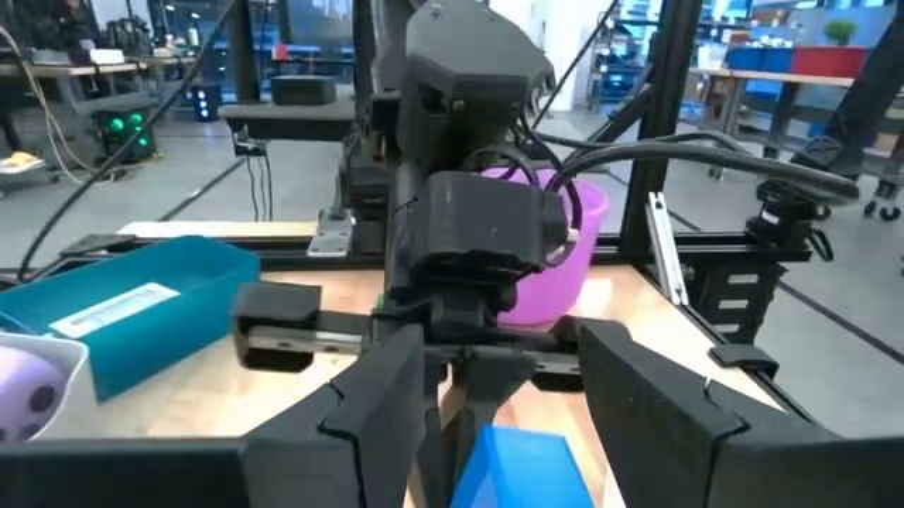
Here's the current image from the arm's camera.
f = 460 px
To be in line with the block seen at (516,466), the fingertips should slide 1 cm to the right.
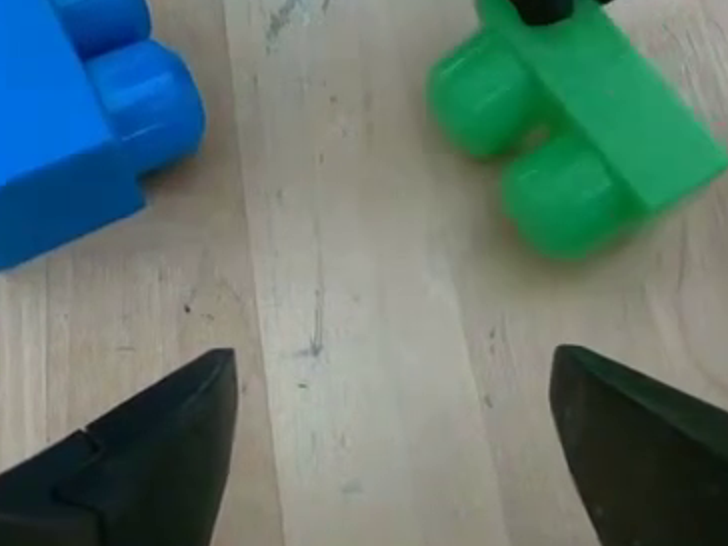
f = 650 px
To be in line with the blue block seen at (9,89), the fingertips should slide 8 cm to the left.
